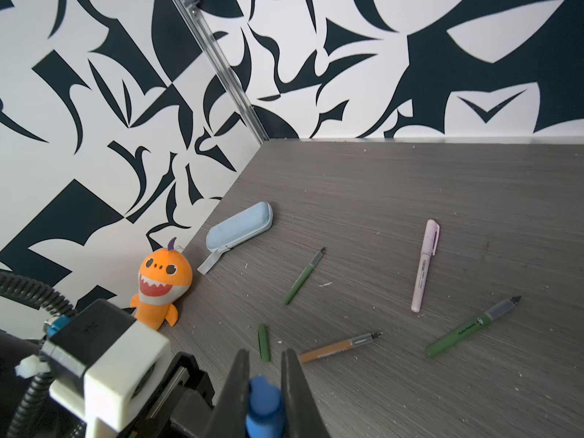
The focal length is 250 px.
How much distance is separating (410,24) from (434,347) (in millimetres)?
453

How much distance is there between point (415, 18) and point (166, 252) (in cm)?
61.7

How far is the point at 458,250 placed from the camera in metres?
0.38

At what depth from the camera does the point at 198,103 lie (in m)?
0.68

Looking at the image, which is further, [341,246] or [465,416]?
[341,246]

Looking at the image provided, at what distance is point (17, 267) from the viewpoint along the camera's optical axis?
461mm

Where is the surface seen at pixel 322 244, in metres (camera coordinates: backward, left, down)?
(-0.479, -0.056, 0.047)

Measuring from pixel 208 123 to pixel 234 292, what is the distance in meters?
0.48

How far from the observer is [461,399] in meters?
0.28

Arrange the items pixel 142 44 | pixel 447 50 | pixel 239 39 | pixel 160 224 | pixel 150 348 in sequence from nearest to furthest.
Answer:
pixel 150 348, pixel 447 50, pixel 142 44, pixel 239 39, pixel 160 224

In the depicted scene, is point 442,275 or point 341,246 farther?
point 341,246

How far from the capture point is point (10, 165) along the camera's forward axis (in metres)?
0.42

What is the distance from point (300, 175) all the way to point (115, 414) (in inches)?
22.72

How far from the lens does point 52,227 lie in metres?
0.49

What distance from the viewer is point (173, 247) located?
21.69 inches

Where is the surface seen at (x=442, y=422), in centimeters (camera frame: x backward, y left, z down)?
(-27.9, -16.0, 20.4)

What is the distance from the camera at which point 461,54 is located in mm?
417
